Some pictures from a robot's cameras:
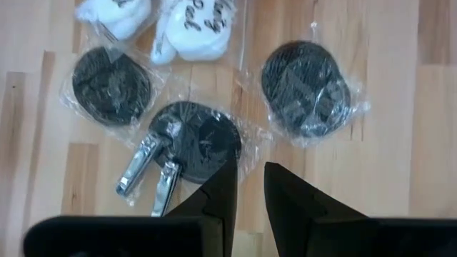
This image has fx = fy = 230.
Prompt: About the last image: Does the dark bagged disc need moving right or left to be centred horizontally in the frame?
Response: Left.

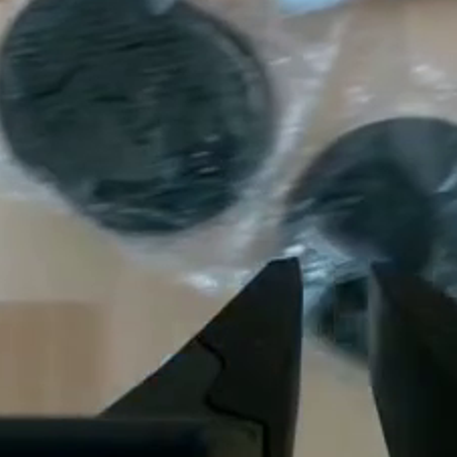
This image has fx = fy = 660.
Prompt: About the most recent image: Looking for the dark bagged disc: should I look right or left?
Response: Left.

